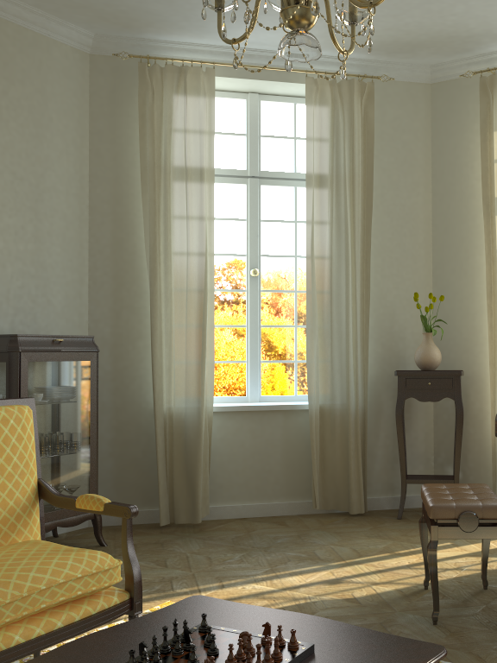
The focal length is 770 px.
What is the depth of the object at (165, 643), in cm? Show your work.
Edge pixels: (165, 626), (165, 655)
Actual size ~ 7.4 cm
Size in pixels = 655 - 626 = 29 px
Depth = focal length * actual size / size in pixels = 770 * 7.4 / 29 = 196.5 cm
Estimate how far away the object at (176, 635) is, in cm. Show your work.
Edge pixels: (174, 618), (171, 649)
Actual size ~ 8.0 cm
Size in pixels = sqrt((174 - 171)**2 + (649 - 618)**2) = 31 px
Depth = focal length * actual size / size in pixels = 770 * 8.0 / 31 = 198.7 cm
